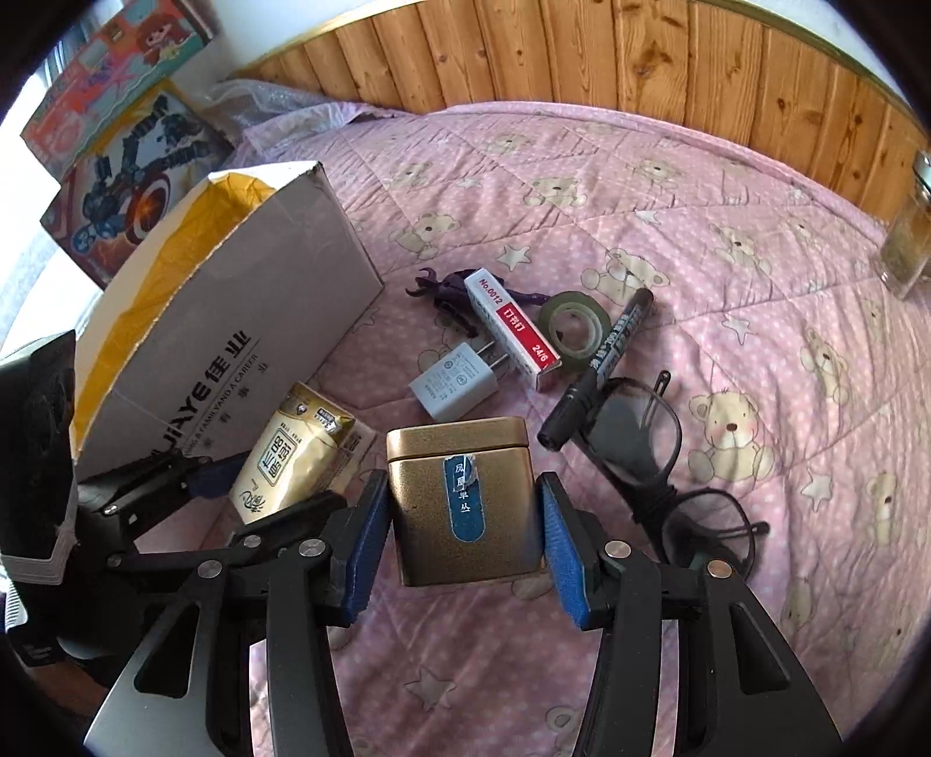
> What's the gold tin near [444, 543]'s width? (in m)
0.043 m.
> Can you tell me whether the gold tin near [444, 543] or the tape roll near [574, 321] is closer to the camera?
The gold tin.
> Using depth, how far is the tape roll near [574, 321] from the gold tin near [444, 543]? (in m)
0.152 m.
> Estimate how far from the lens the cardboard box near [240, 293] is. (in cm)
16.8 cm.
